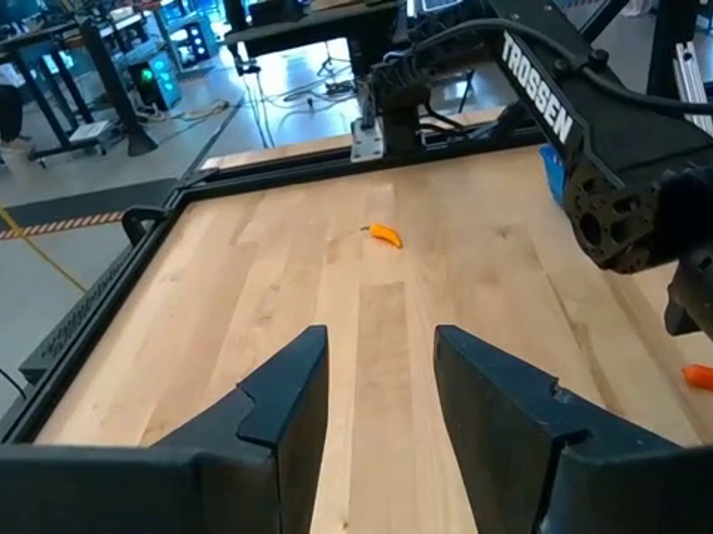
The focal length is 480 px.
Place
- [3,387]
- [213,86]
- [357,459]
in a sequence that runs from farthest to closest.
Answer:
[213,86] → [3,387] → [357,459]

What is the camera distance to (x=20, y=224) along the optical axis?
305.7cm

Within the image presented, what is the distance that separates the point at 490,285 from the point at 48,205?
357.9 centimetres

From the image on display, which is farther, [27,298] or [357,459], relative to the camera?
[27,298]

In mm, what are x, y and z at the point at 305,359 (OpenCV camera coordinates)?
(-9, 17, 86)

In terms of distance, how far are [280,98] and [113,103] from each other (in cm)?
127.0

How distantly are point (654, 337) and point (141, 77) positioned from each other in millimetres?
4634

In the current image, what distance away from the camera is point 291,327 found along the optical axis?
488 mm

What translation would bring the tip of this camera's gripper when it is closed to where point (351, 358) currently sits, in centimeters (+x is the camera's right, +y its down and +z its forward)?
(-1.1, 6.3, 32.8)

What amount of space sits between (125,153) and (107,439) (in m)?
3.905

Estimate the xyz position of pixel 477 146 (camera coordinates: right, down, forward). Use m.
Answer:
(0.177, -0.178, 0.717)

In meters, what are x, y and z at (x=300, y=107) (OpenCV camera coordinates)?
(-0.448, -1.274, 3.840)

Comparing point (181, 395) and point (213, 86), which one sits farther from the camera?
point (213, 86)

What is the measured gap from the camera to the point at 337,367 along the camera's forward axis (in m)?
0.433

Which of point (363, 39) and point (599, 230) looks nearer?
point (599, 230)

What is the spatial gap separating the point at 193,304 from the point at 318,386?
500 mm

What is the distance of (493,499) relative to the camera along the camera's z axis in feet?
0.257

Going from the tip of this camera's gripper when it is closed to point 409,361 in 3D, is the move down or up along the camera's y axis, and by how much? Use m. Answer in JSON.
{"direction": "down", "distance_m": 0.062}

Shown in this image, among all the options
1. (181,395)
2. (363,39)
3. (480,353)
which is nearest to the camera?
(480,353)

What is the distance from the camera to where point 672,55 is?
62.7 centimetres

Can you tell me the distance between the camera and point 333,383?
417 mm

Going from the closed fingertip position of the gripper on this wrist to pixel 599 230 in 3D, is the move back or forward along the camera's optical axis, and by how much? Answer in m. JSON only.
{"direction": "forward", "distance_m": 0.140}

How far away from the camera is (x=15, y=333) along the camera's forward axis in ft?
6.772

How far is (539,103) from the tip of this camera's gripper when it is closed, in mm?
251

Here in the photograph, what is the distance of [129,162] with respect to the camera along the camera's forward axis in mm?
3601

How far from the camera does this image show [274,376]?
78 millimetres

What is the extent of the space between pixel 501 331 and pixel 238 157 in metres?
0.613
